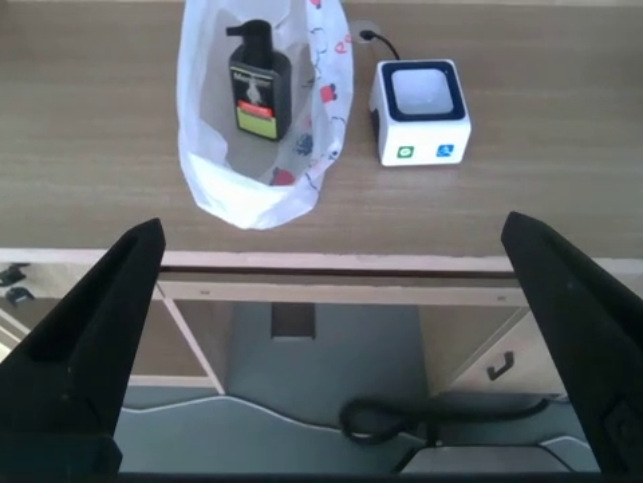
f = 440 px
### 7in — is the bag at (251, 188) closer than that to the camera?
no

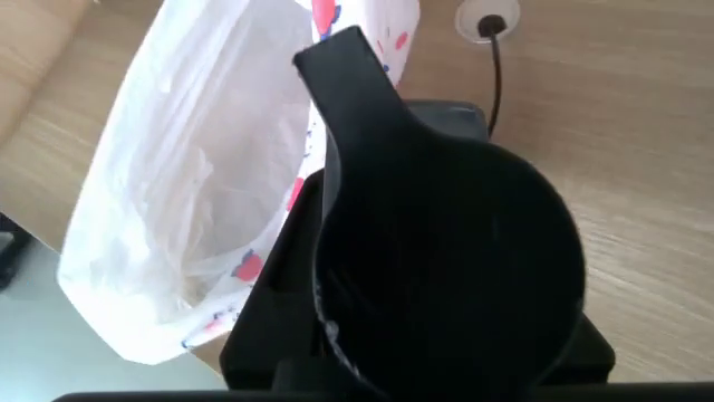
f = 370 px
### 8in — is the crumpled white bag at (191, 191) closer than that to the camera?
no

